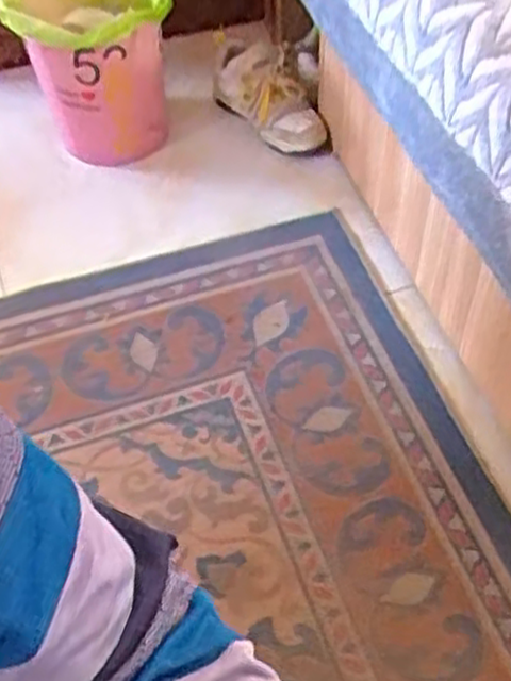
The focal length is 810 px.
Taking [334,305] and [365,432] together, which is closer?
[365,432]

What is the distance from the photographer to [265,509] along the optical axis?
1066 millimetres

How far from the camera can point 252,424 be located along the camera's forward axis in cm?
115.3

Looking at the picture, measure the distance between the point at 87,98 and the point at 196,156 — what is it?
0.29 m

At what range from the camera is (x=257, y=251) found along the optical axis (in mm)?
1418

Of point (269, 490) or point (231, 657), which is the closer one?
point (231, 657)

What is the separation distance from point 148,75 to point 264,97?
0.21 metres

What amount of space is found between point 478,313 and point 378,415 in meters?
0.40

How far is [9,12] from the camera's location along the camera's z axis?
1322 mm

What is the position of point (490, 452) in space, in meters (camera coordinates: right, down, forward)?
(0.331, 0.158, 1.109)

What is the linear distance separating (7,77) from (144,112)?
0.35m

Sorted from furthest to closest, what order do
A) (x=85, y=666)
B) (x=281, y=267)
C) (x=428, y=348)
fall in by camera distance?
(x=281, y=267) > (x=428, y=348) > (x=85, y=666)

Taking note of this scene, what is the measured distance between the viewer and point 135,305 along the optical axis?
132.4cm

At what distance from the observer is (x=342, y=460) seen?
44.56 inches

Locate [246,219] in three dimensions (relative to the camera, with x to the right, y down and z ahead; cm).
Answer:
(-1.5, -21.9, 150.4)

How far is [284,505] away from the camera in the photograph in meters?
1.07

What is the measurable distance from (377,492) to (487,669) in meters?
0.28

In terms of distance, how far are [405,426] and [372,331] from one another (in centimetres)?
17.2

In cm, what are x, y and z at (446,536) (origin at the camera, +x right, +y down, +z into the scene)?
(25.2, 26.0, 103.7)

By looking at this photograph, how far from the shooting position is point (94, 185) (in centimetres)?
162.8

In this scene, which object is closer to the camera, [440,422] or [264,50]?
[440,422]

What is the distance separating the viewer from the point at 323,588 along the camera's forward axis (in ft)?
3.28

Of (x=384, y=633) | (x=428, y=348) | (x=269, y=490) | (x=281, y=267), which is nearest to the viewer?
(x=384, y=633)
